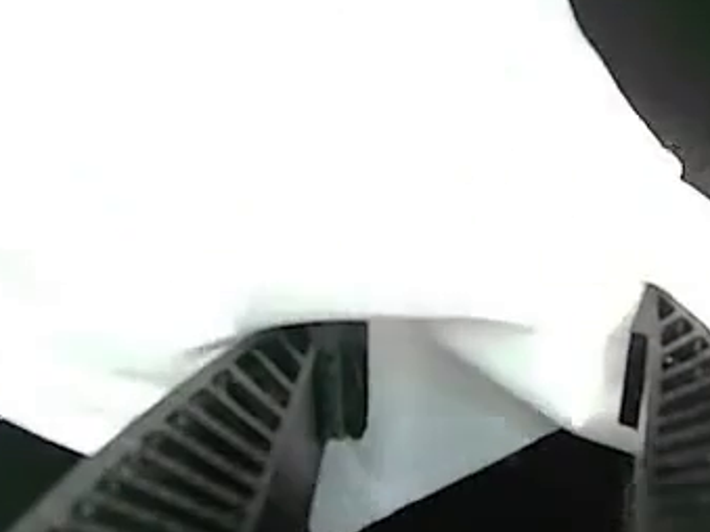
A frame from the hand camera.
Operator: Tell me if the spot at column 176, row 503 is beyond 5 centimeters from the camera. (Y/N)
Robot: Y
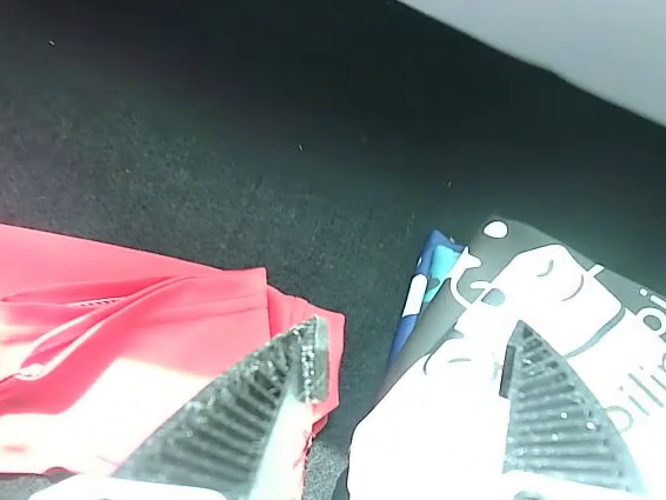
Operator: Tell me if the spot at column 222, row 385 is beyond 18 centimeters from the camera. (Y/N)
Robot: N
